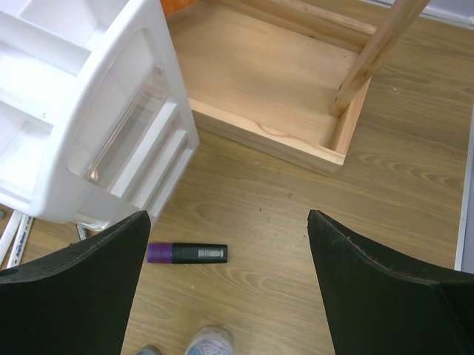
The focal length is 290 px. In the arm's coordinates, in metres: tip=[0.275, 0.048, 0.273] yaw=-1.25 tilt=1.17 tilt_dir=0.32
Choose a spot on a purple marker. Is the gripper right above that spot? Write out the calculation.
Purple marker: at (161, 253)
Going straight down, the gripper lands at: (231, 248)
Offset right in the image ≈ -0.091 m
Offset up in the image ≈ -0.007 m
Image right, in the arm's axes = (cos(yaw), sin(yaw)) = (cos(-1.25), sin(-1.25)) = (0.315, -0.949)
Image up, in the arm's axes = (-sin(yaw), cos(yaw)) = (0.949, 0.315)
Move = offset right × image right + offset up × image up = -0.091 × (0.315, -0.949) + (-0.007) × (0.949, 0.315) = (-0.035, 0.084) m
Goal = tip + move = (0.275, 0.048) + (-0.035, 0.084) = (0.240, 0.132) m
Distance to move = √((-0.035)² + 0.084²) = 0.091 m
Lined up (within 0.02 m)? 0.091 ≥ 0.02, so no
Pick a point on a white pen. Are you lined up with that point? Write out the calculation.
White pen: at (25, 225)
Going straight down, the gripper lands at: (231, 248)
Offset right in the image ≈ -0.281 m
Offset up in the image ≈ 0.031 m
Image right, in the arm's axes = (cos(yaw), sin(yaw)) = (cos(-1.25), sin(-1.25)) = (0.315, -0.949)
Image up, in the arm's axes = (-sin(yaw), cos(yaw)) = (0.949, 0.315)
Move = offset right × image right + offset up × image up = -0.281 × (0.315, -0.949) + 0.031 × (0.949, 0.315) = (-0.059, 0.276) m
Goal = tip + move = (0.275, 0.048) + (-0.059, 0.276) = (0.216, 0.324) m
Distance to move = √((-0.059)² + 0.276²) = 0.282 m
Lined up (within 0.02 m)? 0.282 ≥ 0.02, so no
